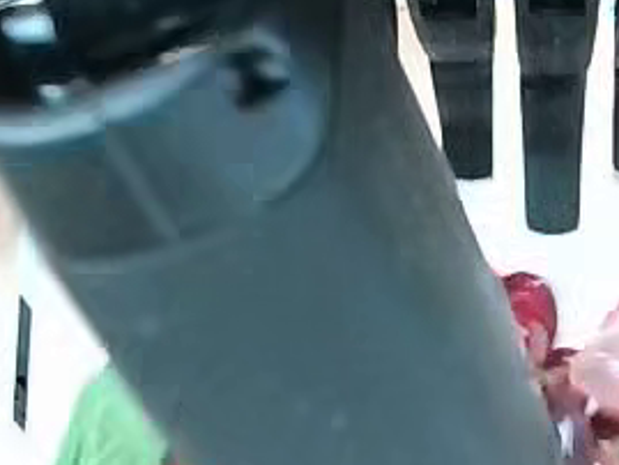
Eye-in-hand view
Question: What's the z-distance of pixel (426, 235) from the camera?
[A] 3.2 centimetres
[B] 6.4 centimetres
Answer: B

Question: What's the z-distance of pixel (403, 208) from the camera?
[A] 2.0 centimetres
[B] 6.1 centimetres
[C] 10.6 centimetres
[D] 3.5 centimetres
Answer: B

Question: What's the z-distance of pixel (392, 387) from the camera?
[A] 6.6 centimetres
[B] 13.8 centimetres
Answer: A

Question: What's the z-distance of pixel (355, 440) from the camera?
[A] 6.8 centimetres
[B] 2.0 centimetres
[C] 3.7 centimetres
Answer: A

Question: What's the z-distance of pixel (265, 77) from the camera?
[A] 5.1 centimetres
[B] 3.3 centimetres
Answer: A

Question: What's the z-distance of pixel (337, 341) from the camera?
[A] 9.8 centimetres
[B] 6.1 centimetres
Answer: B

